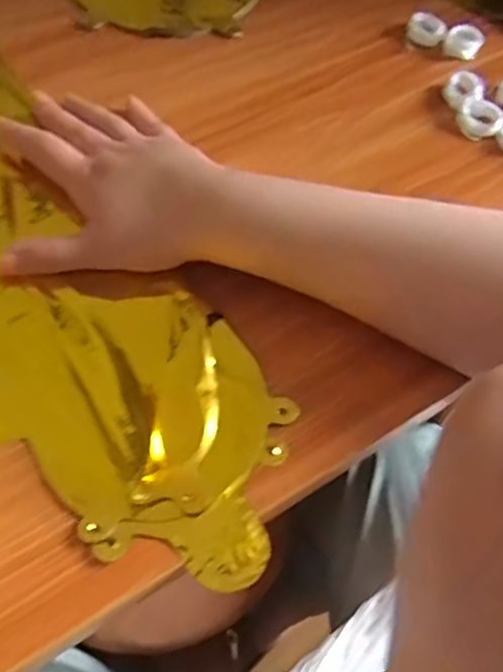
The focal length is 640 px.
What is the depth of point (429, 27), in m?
0.496
